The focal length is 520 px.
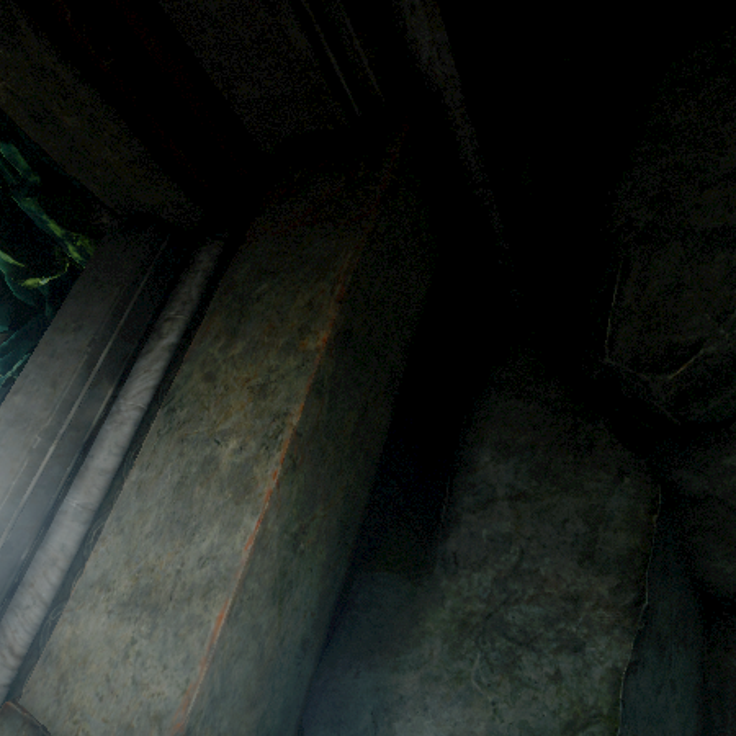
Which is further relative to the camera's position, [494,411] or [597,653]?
[494,411]

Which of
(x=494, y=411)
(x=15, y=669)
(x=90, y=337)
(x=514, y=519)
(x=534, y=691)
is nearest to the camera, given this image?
(x=15, y=669)

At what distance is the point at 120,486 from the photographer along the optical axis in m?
2.10

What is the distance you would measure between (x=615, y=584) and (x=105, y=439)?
230 centimetres

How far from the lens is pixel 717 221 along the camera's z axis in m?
2.46

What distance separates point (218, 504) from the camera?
151cm

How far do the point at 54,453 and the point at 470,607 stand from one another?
6.64 feet

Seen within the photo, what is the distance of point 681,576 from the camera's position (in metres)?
2.63

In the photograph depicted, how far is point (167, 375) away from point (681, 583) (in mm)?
2578

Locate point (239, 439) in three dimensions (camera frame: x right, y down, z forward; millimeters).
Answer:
(-407, 224, 1598)

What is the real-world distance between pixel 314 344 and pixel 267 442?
0.35 meters

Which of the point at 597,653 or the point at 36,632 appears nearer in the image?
the point at 36,632

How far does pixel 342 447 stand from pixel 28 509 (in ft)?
4.94

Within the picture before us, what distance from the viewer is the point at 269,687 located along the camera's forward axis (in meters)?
1.53

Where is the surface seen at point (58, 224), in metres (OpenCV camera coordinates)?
(-7.83, -3.59, 12.39)

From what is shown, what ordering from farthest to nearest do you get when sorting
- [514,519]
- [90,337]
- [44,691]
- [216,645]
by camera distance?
[514,519], [90,337], [44,691], [216,645]

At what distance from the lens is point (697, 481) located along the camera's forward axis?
2628mm

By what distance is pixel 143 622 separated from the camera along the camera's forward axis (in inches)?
55.6

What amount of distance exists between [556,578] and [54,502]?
226 cm

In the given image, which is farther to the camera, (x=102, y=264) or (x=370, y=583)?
(x=102, y=264)

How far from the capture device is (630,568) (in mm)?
2398

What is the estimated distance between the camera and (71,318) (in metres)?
2.62

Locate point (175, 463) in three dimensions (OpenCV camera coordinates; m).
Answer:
(-0.63, 0.32, 1.65)
